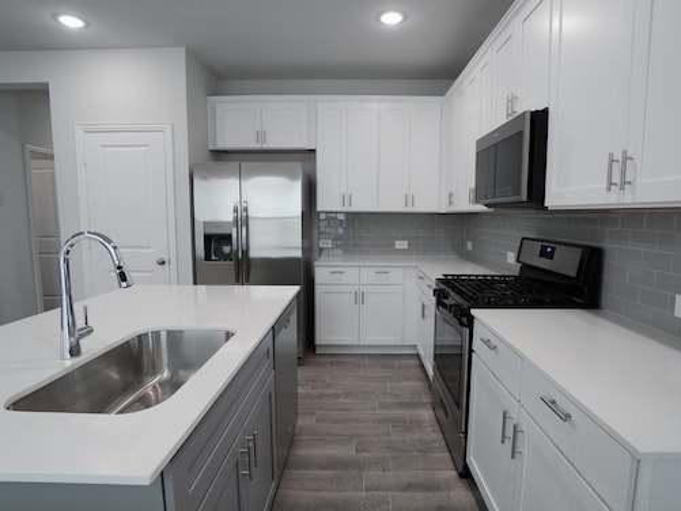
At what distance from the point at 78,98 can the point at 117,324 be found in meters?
2.81

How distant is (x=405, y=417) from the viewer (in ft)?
8.32

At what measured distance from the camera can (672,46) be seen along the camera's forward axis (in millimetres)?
972

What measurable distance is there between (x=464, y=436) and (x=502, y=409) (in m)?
0.55

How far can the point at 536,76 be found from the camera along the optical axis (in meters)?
1.73

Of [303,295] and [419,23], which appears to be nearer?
[419,23]

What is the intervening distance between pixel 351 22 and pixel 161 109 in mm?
1823

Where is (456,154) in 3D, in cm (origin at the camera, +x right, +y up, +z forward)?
(101, 88, 313)

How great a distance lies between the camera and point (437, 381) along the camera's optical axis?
2.46 m

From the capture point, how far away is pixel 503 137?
1936 mm

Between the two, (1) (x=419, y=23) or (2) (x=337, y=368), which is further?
(2) (x=337, y=368)

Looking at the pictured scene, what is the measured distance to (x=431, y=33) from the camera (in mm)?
2861

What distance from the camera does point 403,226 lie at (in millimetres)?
3992

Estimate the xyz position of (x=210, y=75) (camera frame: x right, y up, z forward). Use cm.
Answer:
(-130, 182, 379)

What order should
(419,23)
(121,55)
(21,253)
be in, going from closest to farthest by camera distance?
(419,23)
(121,55)
(21,253)

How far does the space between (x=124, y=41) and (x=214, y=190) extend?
1408 millimetres

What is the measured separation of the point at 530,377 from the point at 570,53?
1296mm

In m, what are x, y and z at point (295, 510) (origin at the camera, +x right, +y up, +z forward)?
(-0.21, -1.22, 1.78)

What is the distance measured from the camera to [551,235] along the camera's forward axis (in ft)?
7.23

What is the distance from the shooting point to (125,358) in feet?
4.87

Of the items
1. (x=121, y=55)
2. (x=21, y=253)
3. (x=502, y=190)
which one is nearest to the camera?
(x=502, y=190)

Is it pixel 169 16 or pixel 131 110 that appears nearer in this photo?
pixel 169 16

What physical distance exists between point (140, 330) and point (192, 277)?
2035 mm
